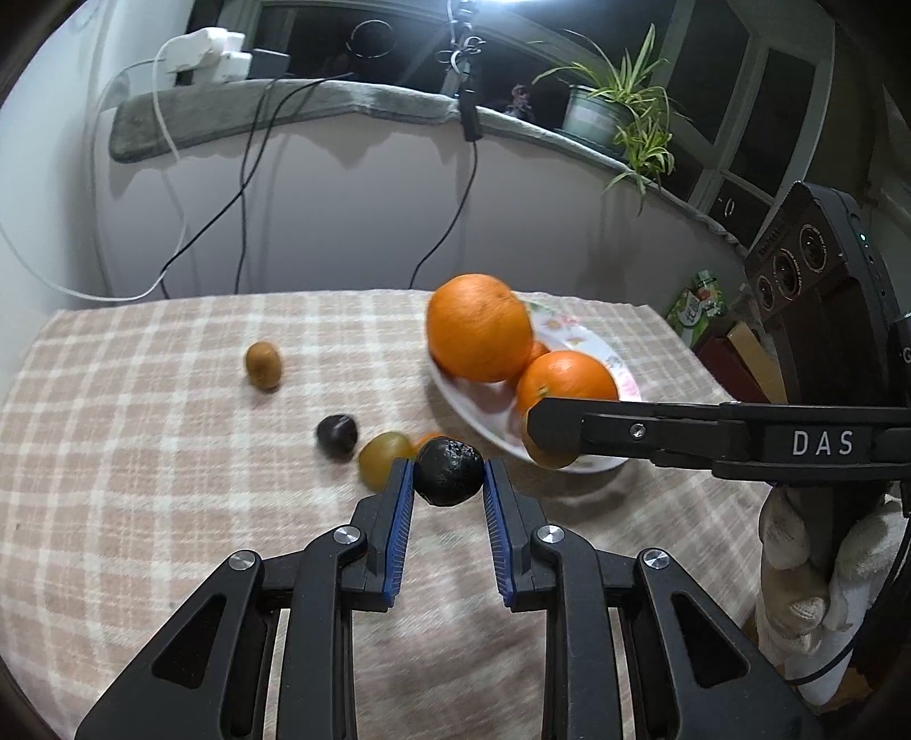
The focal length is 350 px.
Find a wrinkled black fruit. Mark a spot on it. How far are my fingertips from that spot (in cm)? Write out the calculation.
Where the fingertips would meet: at (447, 469), depth ≈ 13.1 cm
Wrinkled black fruit: at (447, 471), depth ≈ 11.4 cm
Forward = object depth - fingertip depth = 11.4 - 13.1 = -1.7 cm
Right of the fingertips ≈ 0.0 cm
Down from the fingertips ≈ -0.4 cm
Total distance = √(forward² + right² + down²) = √((-1.7)² + 0.0² + (-0.4)²) = 1.7 cm
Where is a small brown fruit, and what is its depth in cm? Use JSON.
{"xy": [262, 364], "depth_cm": 19.8}
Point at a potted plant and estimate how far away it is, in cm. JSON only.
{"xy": [615, 108], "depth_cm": 40.6}
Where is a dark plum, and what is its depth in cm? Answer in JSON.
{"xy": [336, 436], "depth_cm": 18.3}
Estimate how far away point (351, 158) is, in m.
0.348
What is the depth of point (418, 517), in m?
0.181
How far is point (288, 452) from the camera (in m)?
0.185
